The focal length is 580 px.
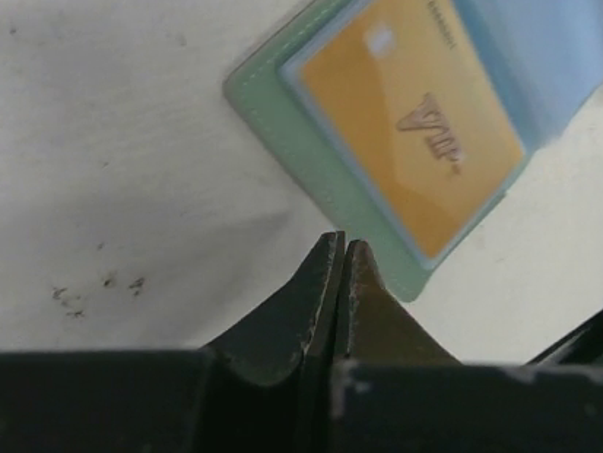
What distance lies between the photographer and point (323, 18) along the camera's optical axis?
15.6cm

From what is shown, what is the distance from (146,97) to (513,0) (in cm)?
12.3

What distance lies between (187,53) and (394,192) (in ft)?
0.249

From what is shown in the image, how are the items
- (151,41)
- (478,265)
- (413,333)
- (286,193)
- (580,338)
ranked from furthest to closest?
(580,338) → (478,265) → (286,193) → (151,41) → (413,333)

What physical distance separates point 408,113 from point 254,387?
5.71 inches

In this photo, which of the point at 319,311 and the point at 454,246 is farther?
the point at 454,246

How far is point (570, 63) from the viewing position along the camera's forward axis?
0.667ft

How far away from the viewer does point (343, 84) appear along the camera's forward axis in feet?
0.527

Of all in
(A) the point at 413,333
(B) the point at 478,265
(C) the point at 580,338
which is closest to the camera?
(A) the point at 413,333

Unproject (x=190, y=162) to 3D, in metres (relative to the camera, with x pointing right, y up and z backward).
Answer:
(-0.029, 0.017, -0.157)

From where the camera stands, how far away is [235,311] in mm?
177

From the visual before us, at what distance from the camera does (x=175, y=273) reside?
0.165 meters

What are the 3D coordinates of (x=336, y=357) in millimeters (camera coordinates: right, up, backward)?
(5, -17, -77)

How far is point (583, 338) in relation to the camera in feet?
0.912

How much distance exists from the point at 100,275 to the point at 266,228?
4.7 cm

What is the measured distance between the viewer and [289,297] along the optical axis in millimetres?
102

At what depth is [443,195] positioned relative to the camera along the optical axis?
0.192m

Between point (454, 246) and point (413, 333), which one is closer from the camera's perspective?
point (413, 333)

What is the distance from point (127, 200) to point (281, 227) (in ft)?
0.149

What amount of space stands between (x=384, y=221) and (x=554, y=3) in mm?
100

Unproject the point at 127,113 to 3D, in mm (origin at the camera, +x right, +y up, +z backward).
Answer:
(-43, 28, -146)

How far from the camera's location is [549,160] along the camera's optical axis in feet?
0.740

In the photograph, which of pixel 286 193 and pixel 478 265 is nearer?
pixel 286 193
